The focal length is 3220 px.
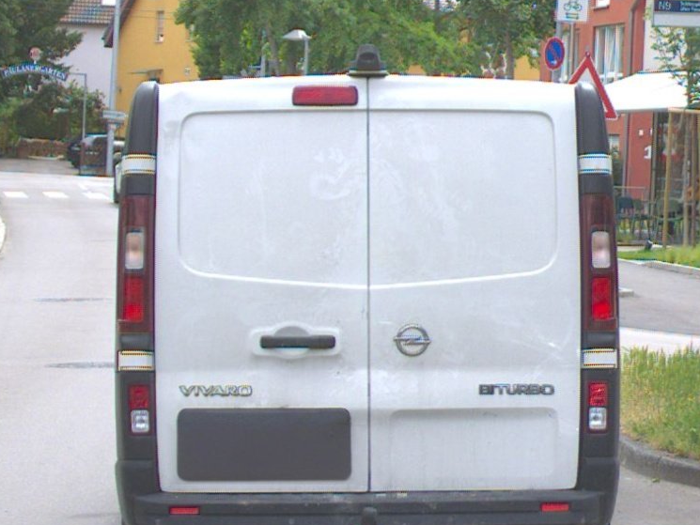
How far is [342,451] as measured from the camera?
11093mm

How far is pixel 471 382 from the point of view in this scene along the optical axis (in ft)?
36.7

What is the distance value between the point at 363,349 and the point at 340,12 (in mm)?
68154

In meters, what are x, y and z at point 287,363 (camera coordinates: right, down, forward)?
(-0.21, 0.35, 11.12)

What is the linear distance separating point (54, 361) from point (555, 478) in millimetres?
16738

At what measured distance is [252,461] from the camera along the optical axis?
1113cm

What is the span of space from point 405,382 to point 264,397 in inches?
19.4

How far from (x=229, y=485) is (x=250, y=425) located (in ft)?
0.70

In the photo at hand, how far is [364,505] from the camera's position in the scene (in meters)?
11.2

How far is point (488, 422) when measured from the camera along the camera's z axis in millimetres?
11127

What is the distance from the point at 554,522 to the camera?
36.1ft

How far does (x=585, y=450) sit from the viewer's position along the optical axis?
11181 mm

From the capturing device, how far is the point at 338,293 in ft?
36.6

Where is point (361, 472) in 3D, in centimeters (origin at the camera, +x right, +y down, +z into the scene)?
(4, 72, 1117)

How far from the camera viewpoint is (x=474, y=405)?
11.2 meters

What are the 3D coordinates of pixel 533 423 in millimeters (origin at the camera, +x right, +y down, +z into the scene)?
(633, 552, 11137)
